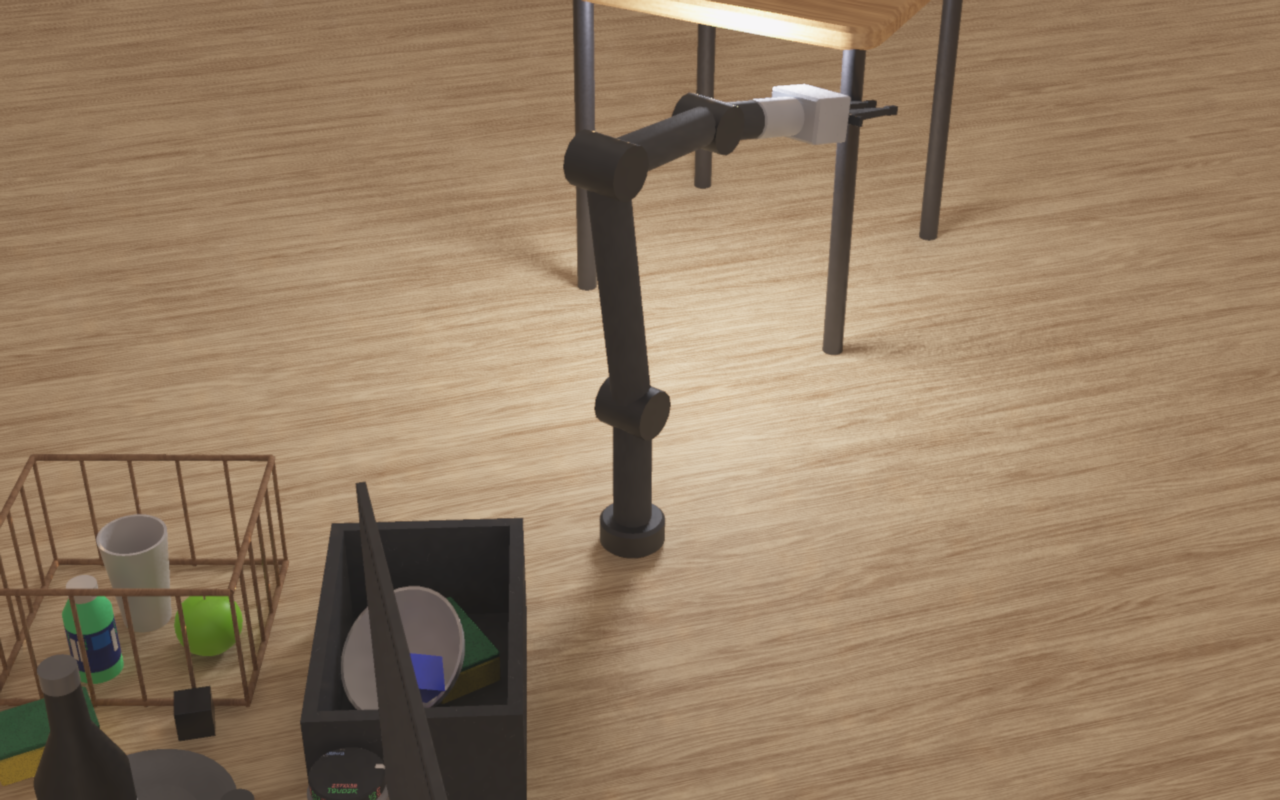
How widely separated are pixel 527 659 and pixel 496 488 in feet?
1.02

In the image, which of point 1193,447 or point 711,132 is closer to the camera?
point 711,132

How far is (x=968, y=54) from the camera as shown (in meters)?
3.26

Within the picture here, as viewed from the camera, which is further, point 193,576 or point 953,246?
point 953,246

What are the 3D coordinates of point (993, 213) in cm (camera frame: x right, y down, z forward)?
(55.0, -29.0, 269.7)

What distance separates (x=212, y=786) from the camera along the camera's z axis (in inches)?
64.62

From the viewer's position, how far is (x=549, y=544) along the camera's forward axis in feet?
6.49

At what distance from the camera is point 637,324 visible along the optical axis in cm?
179.8

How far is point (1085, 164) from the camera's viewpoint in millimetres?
2850

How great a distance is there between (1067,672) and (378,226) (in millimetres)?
1318

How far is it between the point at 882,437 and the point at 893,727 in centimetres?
52.2

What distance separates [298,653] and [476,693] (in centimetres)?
20.2

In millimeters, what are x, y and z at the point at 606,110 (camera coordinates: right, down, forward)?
(-59, -506, 3030)

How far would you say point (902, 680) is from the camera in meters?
1.79

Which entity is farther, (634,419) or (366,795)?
(634,419)

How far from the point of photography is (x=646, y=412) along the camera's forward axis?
72.99 inches

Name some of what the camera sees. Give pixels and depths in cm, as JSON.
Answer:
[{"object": "bottle", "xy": [93, 632], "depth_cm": 174.4}, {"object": "cube", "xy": [194, 713], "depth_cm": 169.2}]

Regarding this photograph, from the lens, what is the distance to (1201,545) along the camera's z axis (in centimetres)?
198.3
